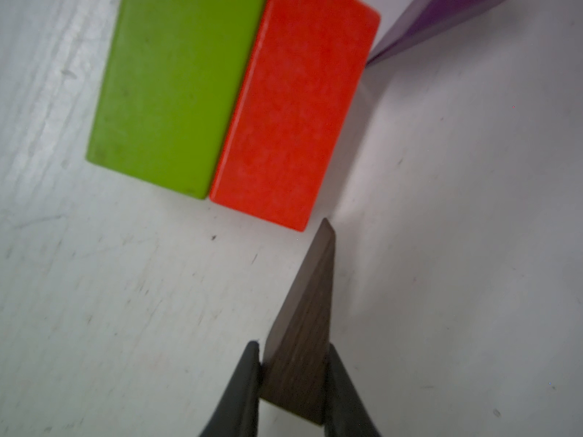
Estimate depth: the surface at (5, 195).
8.1 cm
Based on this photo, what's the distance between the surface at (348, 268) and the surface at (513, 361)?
13.6 cm
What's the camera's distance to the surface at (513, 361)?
15.9 cm
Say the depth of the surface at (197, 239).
9.9 cm
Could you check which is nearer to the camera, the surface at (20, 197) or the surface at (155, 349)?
The surface at (20, 197)
